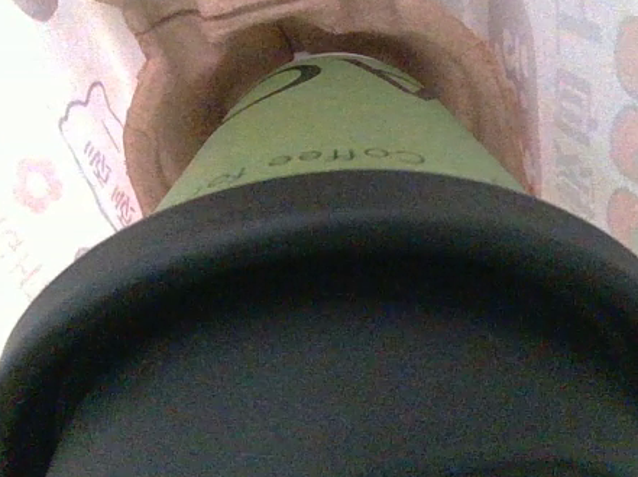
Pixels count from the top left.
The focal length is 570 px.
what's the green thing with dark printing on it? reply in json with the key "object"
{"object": "coffee cup"}
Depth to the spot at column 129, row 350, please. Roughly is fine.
6 cm
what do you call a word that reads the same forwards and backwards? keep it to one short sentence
it's called a palindrome, like "level".
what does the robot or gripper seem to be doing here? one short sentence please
it seems to be picking up a takeaway drink or setting it down in a holder.
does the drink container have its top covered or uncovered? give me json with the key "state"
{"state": "covered"}
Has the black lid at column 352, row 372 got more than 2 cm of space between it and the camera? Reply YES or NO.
YES
